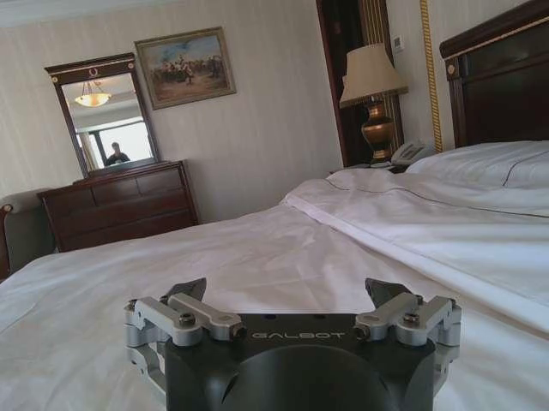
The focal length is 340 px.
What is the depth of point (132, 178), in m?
2.710
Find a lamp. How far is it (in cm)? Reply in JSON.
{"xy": [372, 76], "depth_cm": 199.7}
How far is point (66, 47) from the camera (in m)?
2.886
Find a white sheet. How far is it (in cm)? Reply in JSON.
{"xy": [273, 260], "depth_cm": 76.7}
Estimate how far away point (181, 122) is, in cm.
315.6
